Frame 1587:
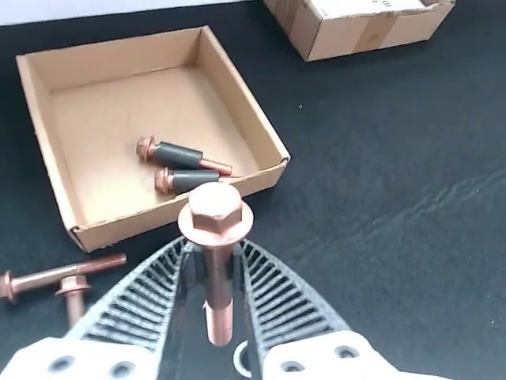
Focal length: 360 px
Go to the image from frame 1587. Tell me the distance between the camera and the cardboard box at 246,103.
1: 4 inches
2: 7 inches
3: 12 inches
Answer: 3
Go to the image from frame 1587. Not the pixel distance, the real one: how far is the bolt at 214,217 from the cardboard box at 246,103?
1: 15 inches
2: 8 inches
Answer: 2
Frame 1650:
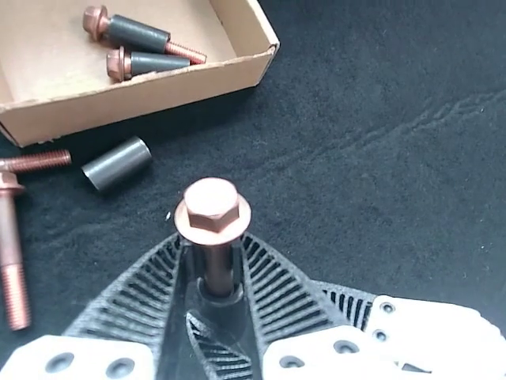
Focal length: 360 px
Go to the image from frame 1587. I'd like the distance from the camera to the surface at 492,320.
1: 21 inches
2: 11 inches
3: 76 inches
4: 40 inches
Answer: 2
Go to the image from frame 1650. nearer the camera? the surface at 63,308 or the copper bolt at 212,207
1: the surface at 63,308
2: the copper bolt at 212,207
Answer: 2
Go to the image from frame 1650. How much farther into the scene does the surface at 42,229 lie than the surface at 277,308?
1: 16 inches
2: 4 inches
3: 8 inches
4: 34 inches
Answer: 2
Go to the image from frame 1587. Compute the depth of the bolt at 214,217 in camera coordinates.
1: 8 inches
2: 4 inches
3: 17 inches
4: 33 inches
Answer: 2
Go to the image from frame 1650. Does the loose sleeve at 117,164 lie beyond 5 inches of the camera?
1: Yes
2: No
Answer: 1
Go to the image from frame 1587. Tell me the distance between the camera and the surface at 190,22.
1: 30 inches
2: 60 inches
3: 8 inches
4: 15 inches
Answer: 4
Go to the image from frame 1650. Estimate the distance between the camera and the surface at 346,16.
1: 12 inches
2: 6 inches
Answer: 1
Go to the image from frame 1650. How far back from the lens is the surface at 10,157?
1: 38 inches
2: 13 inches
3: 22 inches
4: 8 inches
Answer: 4
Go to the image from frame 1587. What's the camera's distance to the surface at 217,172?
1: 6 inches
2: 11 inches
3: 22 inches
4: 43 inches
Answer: 2
